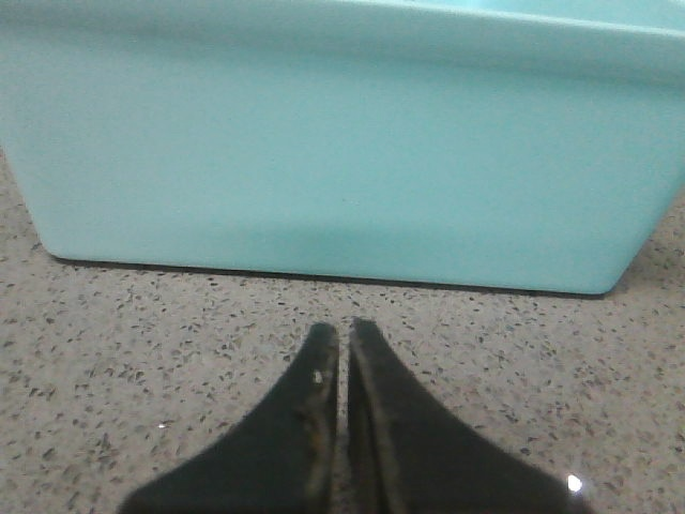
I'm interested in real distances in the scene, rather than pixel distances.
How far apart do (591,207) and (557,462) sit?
0.082 m

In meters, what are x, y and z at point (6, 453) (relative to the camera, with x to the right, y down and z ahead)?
(-0.088, 0.057, 0.139)

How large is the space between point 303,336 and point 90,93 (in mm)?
99

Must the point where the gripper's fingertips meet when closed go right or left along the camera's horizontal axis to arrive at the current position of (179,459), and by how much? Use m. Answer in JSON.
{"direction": "left", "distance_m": 0.043}

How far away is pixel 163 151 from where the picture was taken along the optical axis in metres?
0.162

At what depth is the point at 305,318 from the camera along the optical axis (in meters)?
0.188

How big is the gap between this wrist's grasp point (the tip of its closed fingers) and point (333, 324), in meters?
0.070

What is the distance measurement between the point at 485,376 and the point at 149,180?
0.127 metres

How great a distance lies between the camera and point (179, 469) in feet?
0.197

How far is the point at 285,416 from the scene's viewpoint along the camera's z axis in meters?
0.074

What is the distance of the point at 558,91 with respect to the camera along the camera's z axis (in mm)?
151

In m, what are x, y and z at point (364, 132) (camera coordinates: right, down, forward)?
(0.006, -0.031, 0.158)

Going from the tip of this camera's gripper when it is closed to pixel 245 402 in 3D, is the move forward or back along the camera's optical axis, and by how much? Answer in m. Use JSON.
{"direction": "forward", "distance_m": 0.042}

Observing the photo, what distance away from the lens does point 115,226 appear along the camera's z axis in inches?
7.17

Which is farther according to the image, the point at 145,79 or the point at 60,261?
the point at 60,261

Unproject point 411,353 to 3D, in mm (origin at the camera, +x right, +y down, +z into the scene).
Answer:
(23, 40, 180)

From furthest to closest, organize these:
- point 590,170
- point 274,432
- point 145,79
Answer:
1. point 590,170
2. point 145,79
3. point 274,432

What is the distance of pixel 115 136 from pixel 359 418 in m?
0.116

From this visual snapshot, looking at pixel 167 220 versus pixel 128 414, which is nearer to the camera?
pixel 128 414

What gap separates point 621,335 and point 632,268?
4.8cm

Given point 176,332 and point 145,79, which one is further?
point 176,332

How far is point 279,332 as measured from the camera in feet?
0.597

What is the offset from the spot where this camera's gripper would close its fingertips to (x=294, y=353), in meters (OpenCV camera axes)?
(-0.016, 0.006, 0.059)

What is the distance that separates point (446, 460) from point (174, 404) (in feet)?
0.376

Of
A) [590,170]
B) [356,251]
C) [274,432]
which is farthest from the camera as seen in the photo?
[356,251]

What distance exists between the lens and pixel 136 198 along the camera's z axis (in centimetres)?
17.4

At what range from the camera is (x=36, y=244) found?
20.4cm
